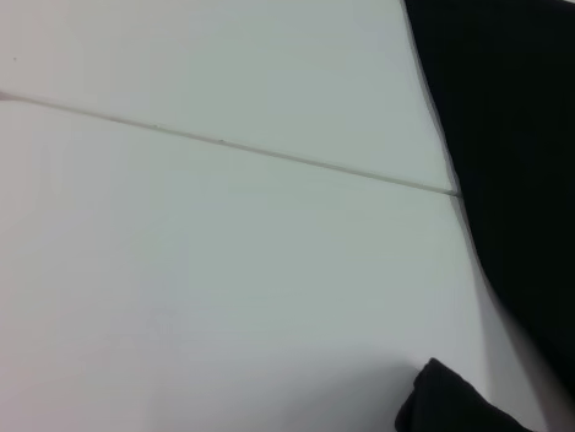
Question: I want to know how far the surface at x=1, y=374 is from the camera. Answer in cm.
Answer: Approximately 24.1cm.

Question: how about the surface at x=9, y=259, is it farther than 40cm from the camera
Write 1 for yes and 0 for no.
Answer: 0

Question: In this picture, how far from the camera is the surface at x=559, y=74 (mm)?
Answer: Roughly 519mm from the viewpoint.

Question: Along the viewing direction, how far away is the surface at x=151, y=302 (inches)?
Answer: It's 11.0in away.

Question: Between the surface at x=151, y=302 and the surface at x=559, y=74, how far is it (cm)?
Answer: My estimate is 36.0cm.

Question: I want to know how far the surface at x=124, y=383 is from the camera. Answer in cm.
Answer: 25.2cm, roughly.

